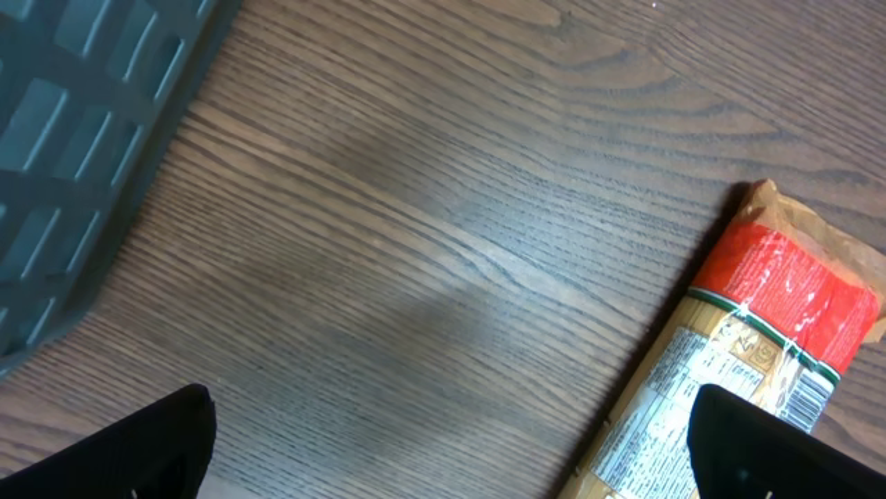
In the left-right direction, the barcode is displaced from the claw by 17.1 centimetres right.
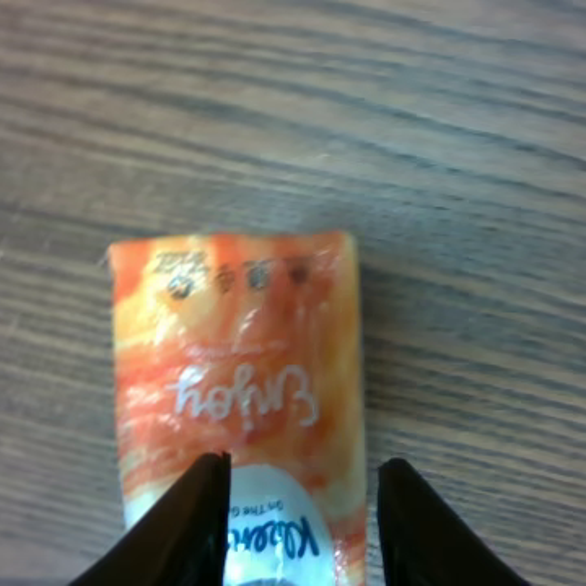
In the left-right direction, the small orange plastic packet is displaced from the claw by 1.4 centimetres left.
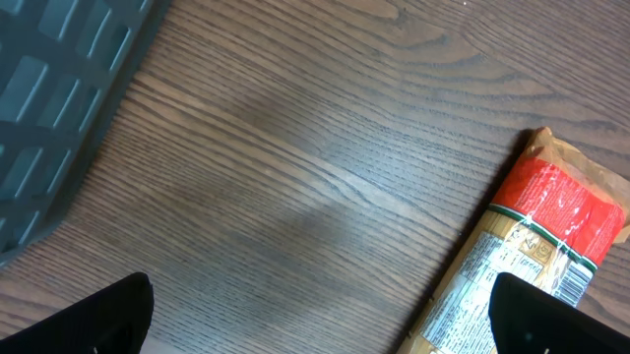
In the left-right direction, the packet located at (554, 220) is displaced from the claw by 15.4 centimetres right.
